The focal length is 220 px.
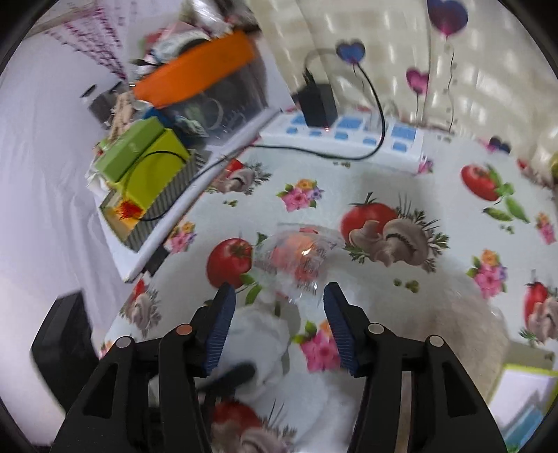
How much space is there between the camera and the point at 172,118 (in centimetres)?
39.0

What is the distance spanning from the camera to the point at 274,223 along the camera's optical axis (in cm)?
25.3

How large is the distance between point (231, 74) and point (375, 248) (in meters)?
0.426

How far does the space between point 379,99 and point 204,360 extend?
1.320 feet

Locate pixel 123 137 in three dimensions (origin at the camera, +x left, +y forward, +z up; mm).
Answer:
(355, 362, 223)

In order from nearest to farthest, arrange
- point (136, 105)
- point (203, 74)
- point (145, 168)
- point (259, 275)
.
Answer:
point (259, 275) < point (203, 74) < point (145, 168) < point (136, 105)

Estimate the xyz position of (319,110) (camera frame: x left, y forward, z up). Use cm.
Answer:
(-5.9, 25.9, 17.2)

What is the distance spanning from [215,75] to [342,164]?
0.271m

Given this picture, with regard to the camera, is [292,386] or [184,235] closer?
[292,386]

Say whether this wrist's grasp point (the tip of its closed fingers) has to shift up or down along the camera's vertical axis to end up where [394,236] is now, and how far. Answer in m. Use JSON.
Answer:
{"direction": "up", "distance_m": 0.034}

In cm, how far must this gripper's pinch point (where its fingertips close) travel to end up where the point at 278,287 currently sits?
8.2

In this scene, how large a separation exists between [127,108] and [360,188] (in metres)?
0.710

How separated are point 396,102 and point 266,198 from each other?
0.276m

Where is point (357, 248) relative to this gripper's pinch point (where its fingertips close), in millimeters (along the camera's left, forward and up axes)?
(-78, 75, 22)

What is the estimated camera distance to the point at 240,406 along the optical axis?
0.153 metres

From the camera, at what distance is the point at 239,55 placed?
0.297m

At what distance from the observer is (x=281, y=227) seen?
248 millimetres

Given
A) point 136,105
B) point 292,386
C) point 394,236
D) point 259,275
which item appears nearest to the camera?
point 292,386

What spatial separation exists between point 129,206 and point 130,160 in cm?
12.3

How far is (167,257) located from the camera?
11.40 inches

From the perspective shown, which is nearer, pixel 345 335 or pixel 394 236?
pixel 345 335

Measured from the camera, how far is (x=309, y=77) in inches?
9.40

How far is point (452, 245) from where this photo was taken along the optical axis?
0.167 meters

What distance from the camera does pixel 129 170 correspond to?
0.993 ft

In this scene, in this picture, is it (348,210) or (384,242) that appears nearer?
(384,242)

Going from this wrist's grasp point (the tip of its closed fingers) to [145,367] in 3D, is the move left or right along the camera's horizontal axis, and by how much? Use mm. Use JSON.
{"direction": "left", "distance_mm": 52}

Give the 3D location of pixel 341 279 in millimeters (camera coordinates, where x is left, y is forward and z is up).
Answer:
(-60, 193, -43)
